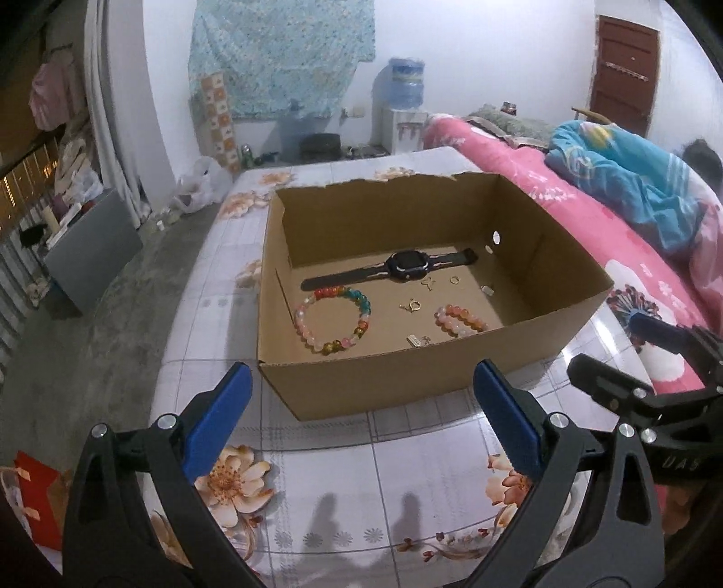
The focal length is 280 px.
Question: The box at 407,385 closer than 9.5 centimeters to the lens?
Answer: No

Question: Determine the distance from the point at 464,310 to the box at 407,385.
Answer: Approx. 13.5 centimeters

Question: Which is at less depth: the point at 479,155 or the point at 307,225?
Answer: The point at 307,225

